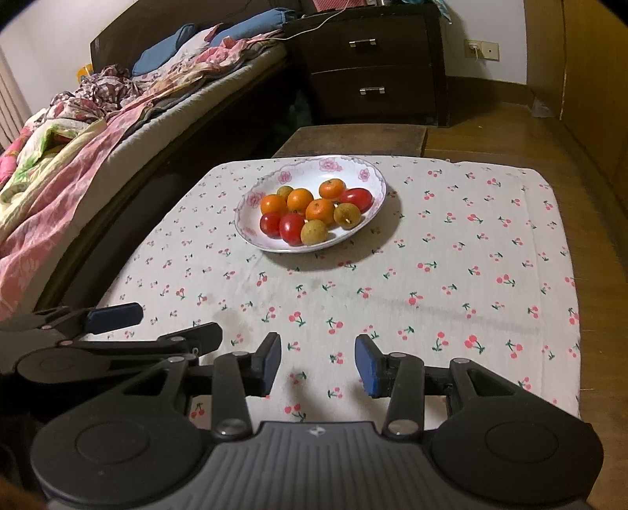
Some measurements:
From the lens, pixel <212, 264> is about 0.357 m away.
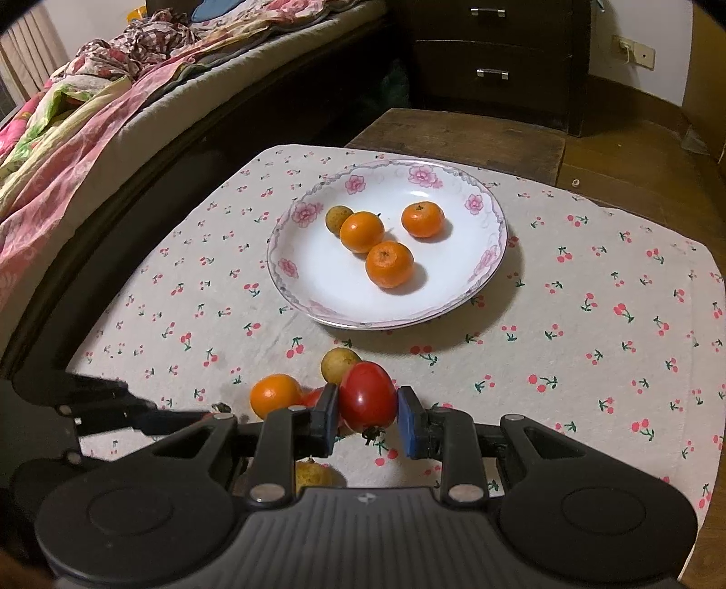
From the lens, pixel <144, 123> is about 0.322 m away.
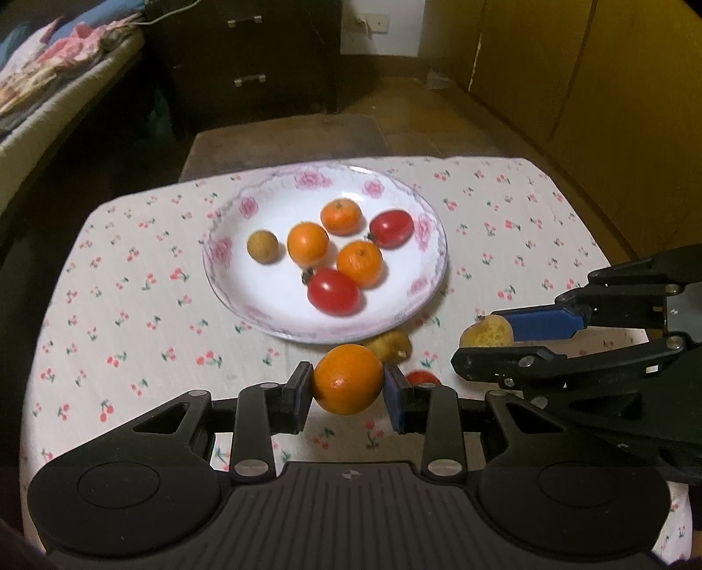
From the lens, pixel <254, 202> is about 0.280 m away.
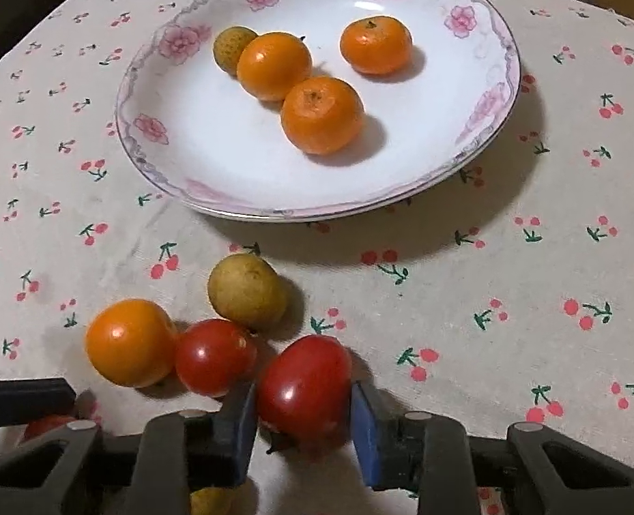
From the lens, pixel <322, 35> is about 0.264 m away.
